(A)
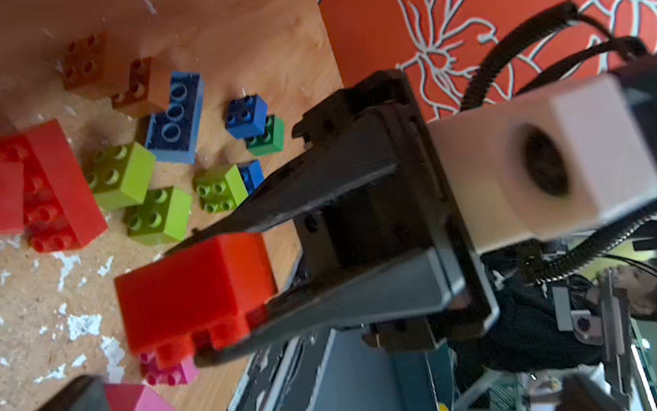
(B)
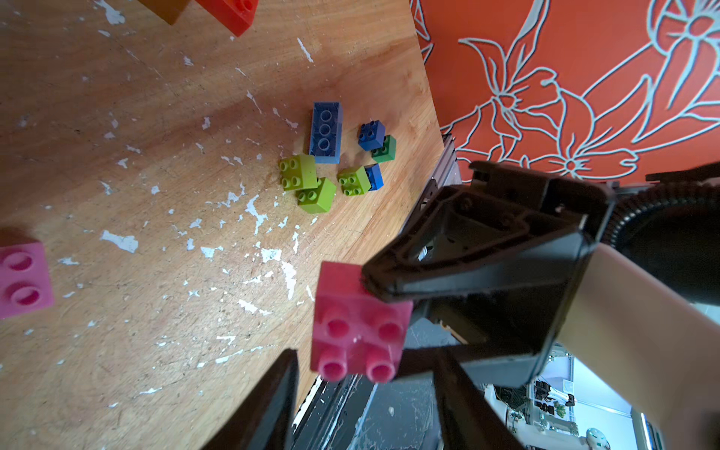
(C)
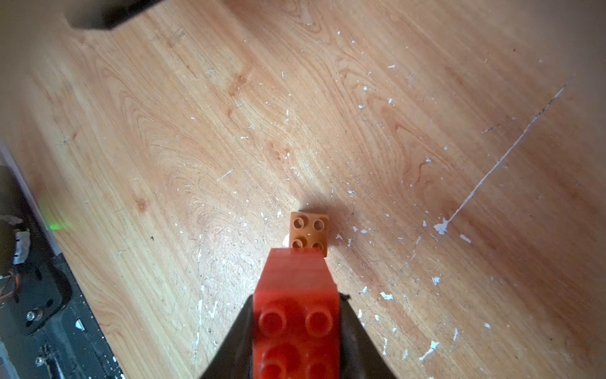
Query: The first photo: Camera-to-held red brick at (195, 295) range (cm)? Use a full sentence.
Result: The held red brick at (195, 295) appears at a camera distance of 12.9 cm.
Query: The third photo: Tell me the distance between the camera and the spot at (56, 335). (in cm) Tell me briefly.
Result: The spot at (56, 335) is at a depth of 25.1 cm.
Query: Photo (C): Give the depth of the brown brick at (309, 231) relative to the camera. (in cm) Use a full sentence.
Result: The z-distance from the camera to the brown brick at (309, 231) is 17.3 cm.
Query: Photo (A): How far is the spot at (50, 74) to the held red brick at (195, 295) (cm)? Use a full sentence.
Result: The spot at (50, 74) and the held red brick at (195, 295) are 21.5 cm apart.
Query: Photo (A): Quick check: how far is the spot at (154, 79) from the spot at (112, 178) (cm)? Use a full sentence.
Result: The estimated distance from the spot at (112, 178) to the spot at (154, 79) is 7.2 cm.
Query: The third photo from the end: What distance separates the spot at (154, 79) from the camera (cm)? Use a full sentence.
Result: In camera coordinates, the spot at (154, 79) has a depth of 30.2 cm.
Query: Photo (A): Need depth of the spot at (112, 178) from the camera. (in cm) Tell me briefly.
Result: The scene depth at the spot at (112, 178) is 27.3 cm.
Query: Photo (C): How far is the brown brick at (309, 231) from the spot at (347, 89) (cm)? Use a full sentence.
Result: The straight-line distance between the brown brick at (309, 231) and the spot at (347, 89) is 14.1 cm.
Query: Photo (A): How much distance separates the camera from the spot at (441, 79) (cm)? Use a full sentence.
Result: The camera sees the spot at (441, 79) at a depth of 78.9 cm.
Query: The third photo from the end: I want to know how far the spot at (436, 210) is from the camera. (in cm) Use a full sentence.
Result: The spot at (436, 210) has a depth from the camera of 18.3 cm.
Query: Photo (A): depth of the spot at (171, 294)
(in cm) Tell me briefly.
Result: The depth of the spot at (171, 294) is 13.0 cm.
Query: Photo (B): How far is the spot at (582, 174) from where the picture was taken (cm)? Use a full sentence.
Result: The spot at (582, 174) lies at roughly 64.5 cm from the camera.
